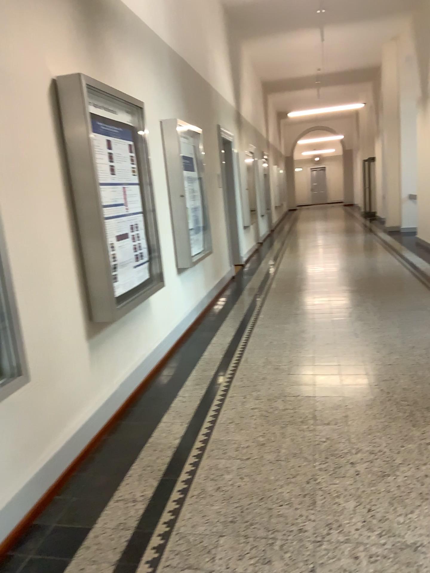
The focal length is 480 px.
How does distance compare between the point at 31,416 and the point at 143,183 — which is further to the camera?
the point at 143,183

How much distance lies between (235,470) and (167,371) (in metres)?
1.65

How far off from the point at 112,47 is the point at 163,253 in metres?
1.72

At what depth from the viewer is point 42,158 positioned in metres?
2.61

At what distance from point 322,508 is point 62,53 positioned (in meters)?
2.87

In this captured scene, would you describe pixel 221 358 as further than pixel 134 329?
Yes

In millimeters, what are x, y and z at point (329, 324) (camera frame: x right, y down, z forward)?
(1162, 408, 4898)

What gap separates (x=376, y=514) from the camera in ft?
6.97

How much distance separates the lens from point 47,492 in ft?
7.97

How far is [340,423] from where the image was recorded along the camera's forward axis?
294 cm

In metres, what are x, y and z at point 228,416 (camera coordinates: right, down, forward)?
(0.08, 0.87, 3.15)

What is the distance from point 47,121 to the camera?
2.66m

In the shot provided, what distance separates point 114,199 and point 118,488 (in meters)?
1.87

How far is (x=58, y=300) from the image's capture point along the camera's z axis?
2.68 meters

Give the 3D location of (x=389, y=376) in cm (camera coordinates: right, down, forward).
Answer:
(129, 68, 354)

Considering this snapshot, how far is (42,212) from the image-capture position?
8.46 ft

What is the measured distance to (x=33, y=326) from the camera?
7.99 feet

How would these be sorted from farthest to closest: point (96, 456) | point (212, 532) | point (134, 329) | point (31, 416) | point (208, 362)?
1. point (208, 362)
2. point (134, 329)
3. point (96, 456)
4. point (31, 416)
5. point (212, 532)

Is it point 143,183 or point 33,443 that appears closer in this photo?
point 33,443

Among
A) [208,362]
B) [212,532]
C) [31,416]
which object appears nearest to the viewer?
[212,532]

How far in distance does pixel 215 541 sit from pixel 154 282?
2.41 metres

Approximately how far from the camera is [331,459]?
2576 millimetres

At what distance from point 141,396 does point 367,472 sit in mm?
1776
